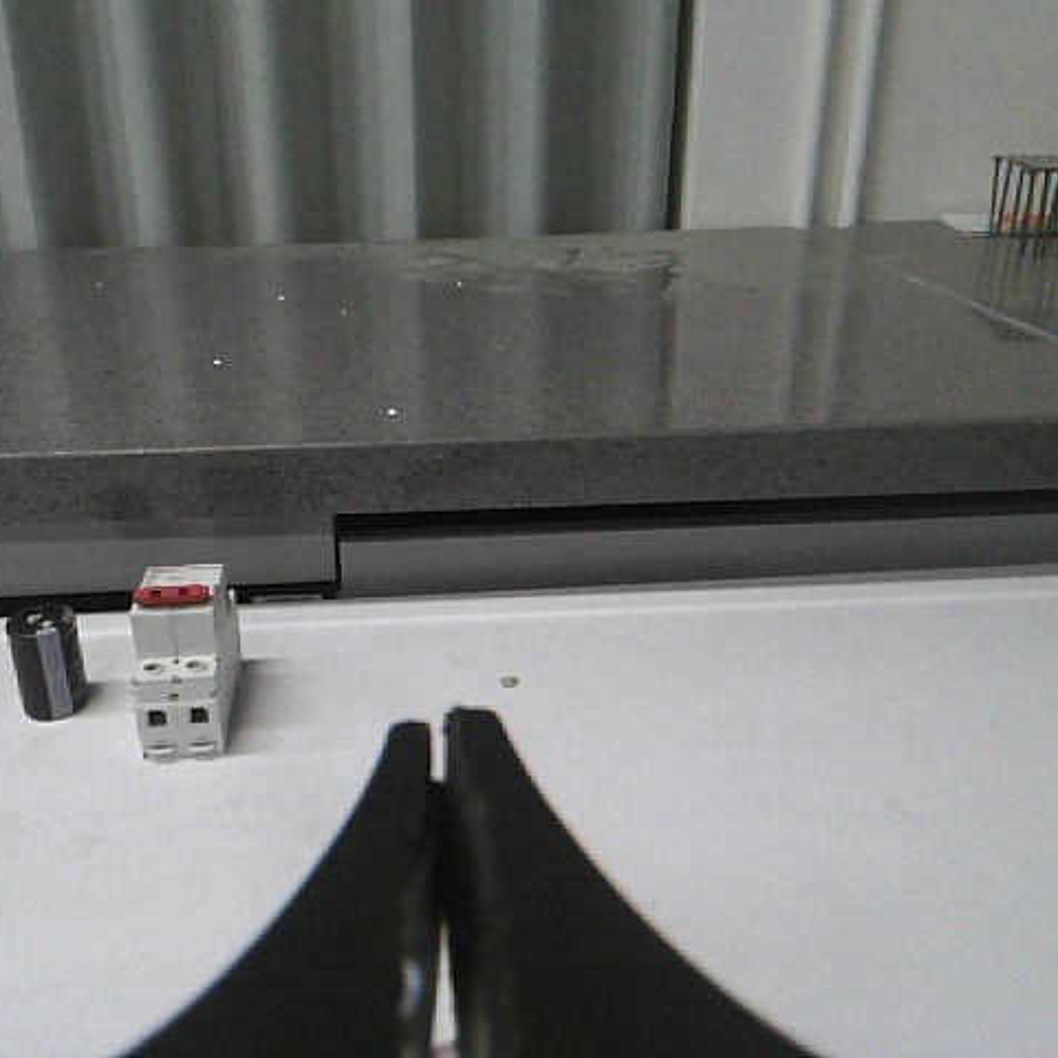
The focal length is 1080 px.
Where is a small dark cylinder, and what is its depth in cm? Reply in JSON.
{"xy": [42, 640], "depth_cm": 48.6}
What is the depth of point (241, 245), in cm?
116.5
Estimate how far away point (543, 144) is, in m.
1.111
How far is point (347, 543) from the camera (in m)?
0.594
